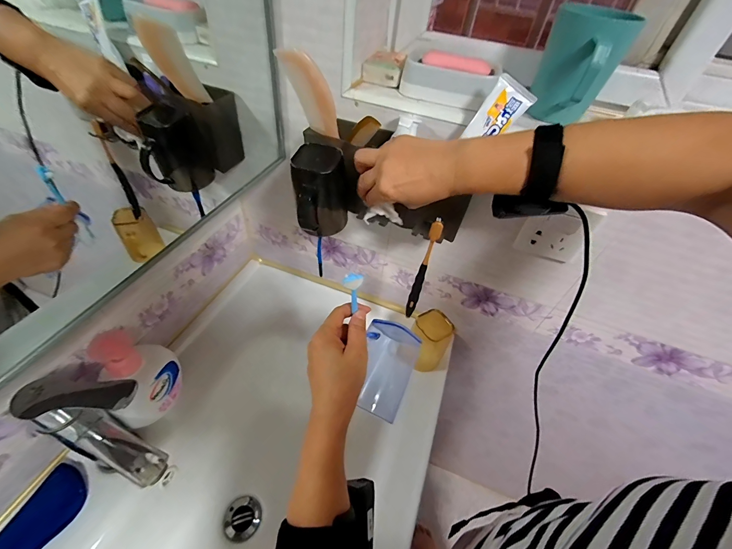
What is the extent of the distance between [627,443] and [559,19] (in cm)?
82.3

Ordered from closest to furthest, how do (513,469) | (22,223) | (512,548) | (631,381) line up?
1. (512,548)
2. (22,223)
3. (631,381)
4. (513,469)

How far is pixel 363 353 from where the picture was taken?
12.80 inches

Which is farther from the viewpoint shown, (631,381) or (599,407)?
(599,407)

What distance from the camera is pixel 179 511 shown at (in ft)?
1.528

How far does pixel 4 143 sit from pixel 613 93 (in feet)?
4.151

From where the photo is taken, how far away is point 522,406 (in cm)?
75.6

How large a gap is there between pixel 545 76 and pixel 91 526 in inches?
32.02

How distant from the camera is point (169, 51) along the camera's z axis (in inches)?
14.68

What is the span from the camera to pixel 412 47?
46.0cm

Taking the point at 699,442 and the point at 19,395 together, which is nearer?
the point at 19,395

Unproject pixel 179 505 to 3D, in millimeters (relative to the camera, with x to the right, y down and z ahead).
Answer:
(-272, 337, 465)

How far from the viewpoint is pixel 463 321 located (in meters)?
0.631

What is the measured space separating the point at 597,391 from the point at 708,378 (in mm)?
163

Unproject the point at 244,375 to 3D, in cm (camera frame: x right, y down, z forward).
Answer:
(-22.0, 18.3, 57.8)

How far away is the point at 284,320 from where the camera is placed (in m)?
0.626

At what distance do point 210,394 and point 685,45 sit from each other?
829mm

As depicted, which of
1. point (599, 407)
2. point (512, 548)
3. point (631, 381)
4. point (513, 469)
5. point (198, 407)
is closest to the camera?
point (512, 548)

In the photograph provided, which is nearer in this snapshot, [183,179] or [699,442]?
[183,179]

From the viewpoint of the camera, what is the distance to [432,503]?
112.5 cm

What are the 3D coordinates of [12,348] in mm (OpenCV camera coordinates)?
(-727, 153, 656)

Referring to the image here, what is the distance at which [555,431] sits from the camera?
75.9cm

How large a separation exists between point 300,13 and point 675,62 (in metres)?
0.470
